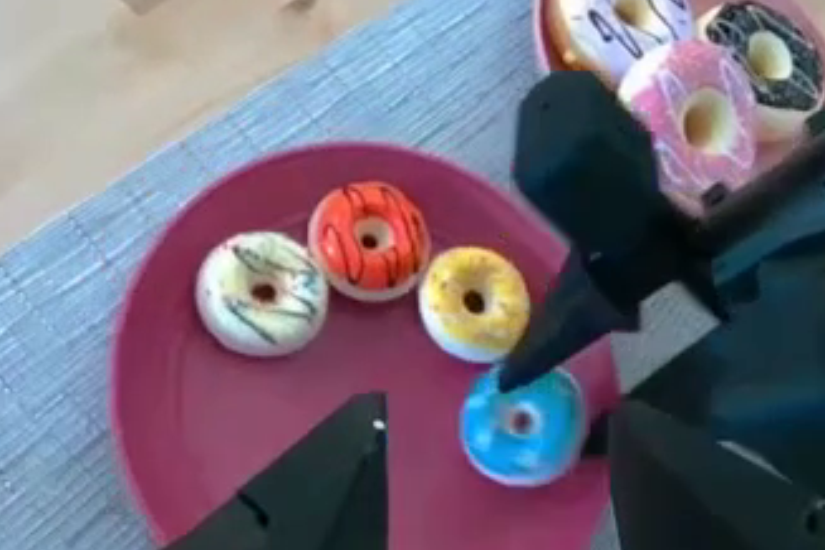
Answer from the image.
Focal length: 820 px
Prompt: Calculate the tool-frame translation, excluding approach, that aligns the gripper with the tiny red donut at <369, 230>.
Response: Left: 4.0 centimeters, down: 4.1 centimeters

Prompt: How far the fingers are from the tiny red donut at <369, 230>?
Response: Approx. 25.2 centimeters

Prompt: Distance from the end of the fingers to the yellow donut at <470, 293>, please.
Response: Approx. 25.5 centimeters

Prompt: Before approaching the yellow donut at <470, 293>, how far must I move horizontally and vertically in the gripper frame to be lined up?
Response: Right: 0.4 centimeters, down: 7.0 centimeters

